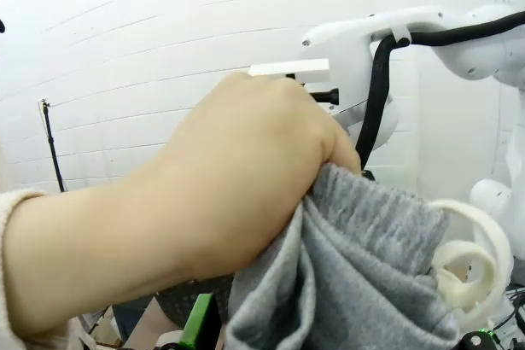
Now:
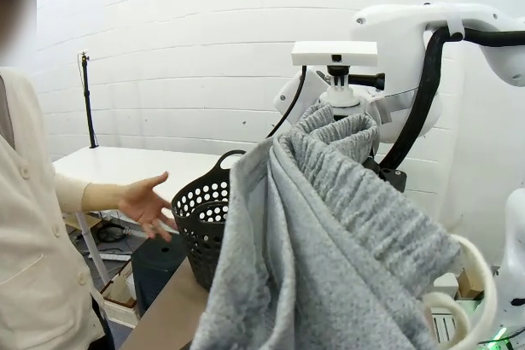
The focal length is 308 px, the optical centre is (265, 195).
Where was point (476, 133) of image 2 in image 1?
[438, 131]
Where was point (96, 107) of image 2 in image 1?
[61, 153]
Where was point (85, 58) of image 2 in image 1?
[46, 105]
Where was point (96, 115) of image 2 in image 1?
[62, 161]
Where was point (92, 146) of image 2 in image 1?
[61, 191]
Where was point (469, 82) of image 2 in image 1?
[423, 82]
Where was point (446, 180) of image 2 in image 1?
[414, 182]
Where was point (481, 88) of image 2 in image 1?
[437, 86]
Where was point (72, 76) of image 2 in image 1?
[35, 123]
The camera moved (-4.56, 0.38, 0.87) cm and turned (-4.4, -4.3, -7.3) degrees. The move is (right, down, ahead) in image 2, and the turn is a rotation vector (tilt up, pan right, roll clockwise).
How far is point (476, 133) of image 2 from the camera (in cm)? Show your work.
Match in image 1: (438, 131)
Lens distortion: too large to triangulate
Depth by eye ≈ 134.7 cm
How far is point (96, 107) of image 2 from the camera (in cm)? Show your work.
Match in image 1: (61, 153)
Lens distortion: too large to triangulate
Depth by eye ≈ 188.2 cm
